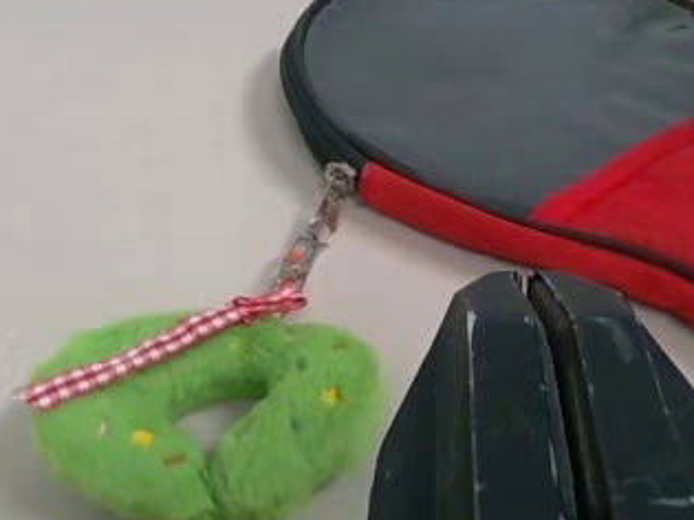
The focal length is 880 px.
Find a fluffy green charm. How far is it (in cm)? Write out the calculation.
Pixel: (117, 443)
Edges: (89, 495), (377, 373)
Size in the image = √((377 − 89)² + (495 − 373)²) = 313 px
Real size ≈ 6.5 cm
Depth = focal length × real size ÷ size in the image = 880 × 6.5 ÷ 313 = 18.3 cm
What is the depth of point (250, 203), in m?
0.28
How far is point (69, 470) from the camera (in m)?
0.17
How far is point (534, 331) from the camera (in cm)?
7.7
